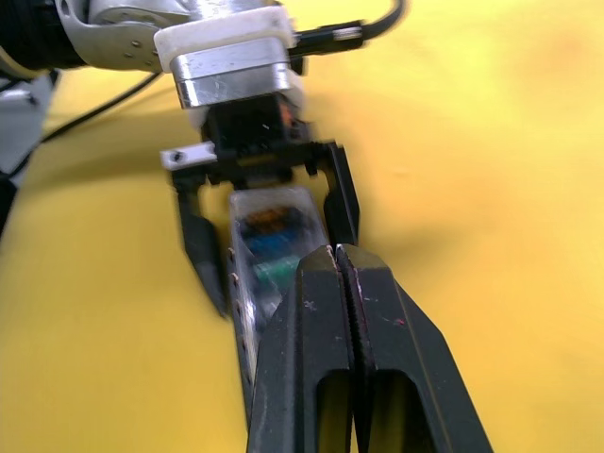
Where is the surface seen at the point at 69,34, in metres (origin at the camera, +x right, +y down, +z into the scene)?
(-0.127, -0.104, 0.198)

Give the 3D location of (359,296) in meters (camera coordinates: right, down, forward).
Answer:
(0.011, 0.013, 0.069)

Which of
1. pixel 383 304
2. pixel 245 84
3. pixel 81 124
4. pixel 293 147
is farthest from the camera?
pixel 81 124

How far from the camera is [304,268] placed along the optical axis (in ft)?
0.251

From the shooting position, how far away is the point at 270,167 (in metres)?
0.197

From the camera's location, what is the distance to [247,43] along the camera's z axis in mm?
133

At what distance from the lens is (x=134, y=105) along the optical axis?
0.976 ft

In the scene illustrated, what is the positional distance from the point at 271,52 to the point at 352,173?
0.351 ft

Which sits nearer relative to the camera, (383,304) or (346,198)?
(383,304)

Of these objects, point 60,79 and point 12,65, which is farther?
point 60,79

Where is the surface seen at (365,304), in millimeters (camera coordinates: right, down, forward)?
(12, 14, 67)

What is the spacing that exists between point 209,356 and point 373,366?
129 millimetres

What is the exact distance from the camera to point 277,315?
69mm

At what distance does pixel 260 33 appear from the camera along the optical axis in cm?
13.2

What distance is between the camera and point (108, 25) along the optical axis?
7.69 inches

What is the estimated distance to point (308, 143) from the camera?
182 mm

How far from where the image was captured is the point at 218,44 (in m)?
0.132

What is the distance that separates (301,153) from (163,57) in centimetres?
8.0

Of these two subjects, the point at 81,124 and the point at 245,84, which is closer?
the point at 245,84

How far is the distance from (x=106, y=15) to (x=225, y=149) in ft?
0.334

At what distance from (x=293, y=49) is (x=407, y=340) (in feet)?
0.424

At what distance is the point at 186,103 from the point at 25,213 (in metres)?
0.172

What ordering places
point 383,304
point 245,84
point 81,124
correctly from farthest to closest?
1. point 81,124
2. point 245,84
3. point 383,304
